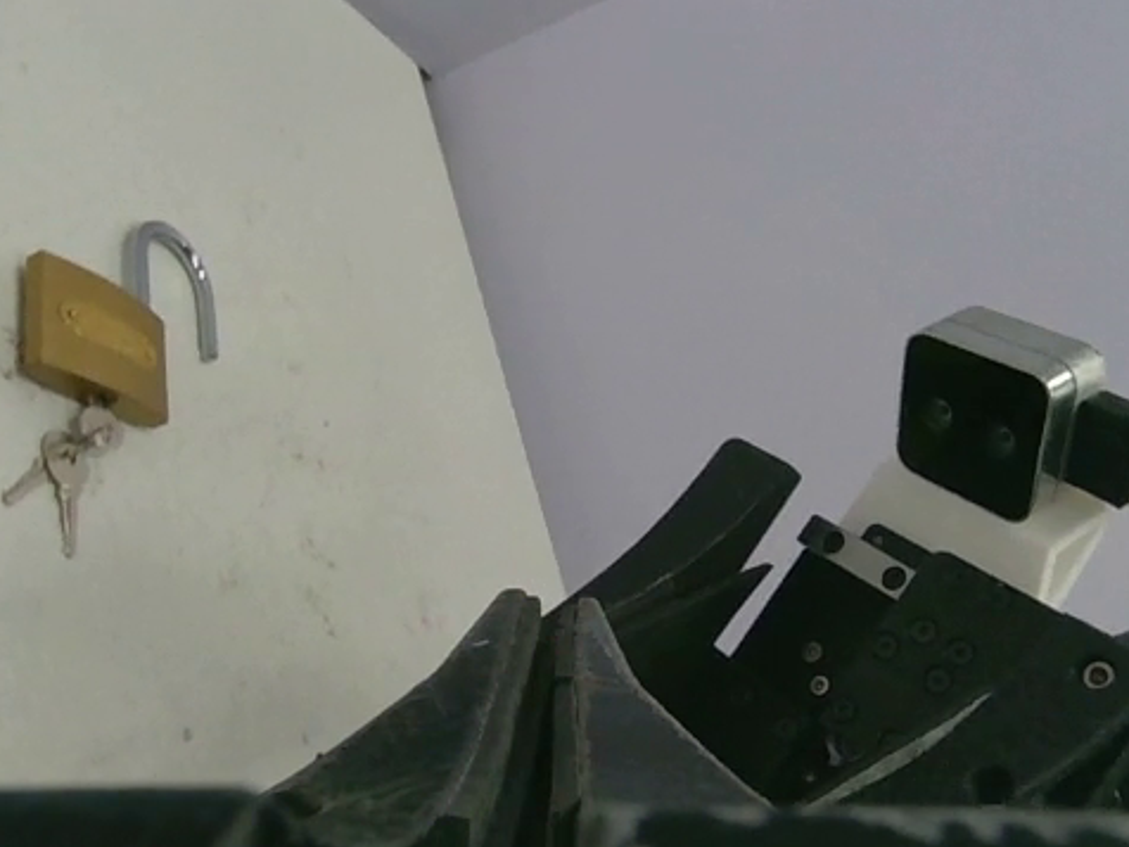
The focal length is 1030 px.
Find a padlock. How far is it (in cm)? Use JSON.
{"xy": [93, 330], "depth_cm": 40.0}
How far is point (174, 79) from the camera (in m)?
0.539
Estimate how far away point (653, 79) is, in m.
0.917
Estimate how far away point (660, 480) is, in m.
0.902
